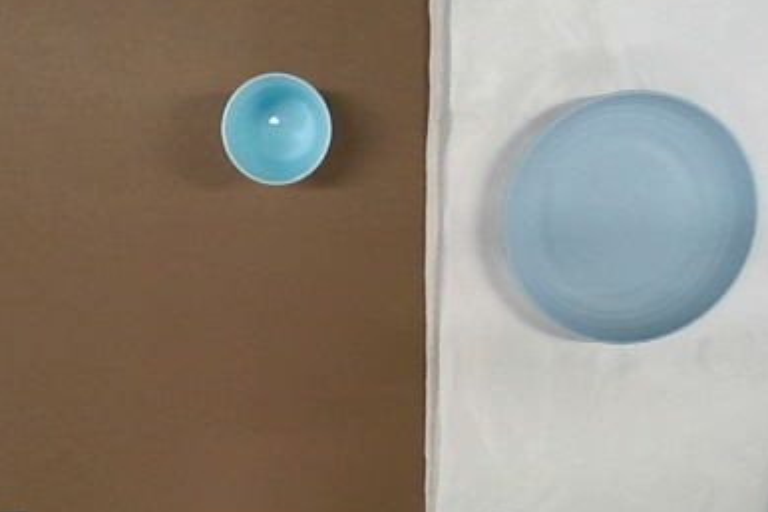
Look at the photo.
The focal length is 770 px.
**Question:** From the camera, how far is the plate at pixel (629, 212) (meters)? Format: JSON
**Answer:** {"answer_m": 0.611}

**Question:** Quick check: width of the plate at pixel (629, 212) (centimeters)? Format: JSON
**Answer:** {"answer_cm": 20.0}

